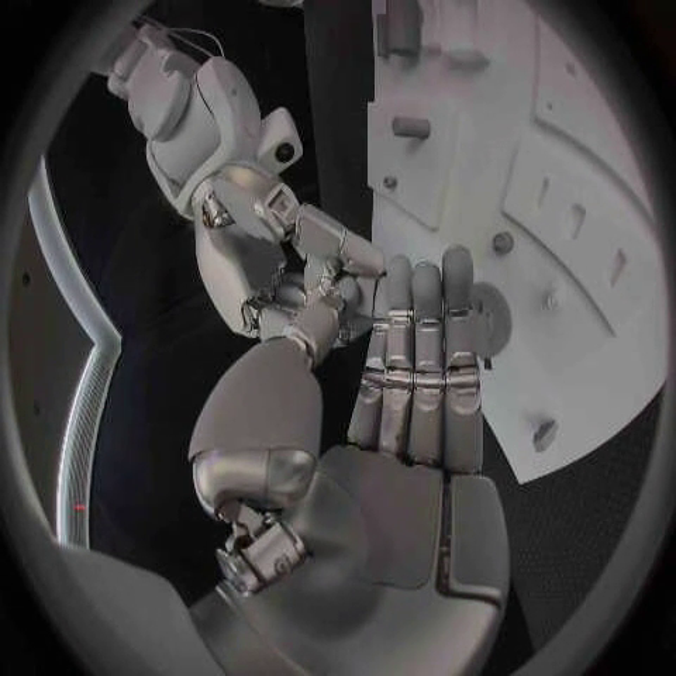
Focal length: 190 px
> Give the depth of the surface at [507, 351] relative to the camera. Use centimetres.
14.2 cm
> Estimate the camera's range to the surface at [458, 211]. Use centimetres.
14.8 cm
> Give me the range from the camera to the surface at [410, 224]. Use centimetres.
22.2 cm
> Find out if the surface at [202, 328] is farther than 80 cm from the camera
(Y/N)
Y
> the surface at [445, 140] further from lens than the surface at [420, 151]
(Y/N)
N
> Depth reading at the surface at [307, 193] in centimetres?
107.2 cm
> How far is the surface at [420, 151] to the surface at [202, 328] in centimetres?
124.2 cm
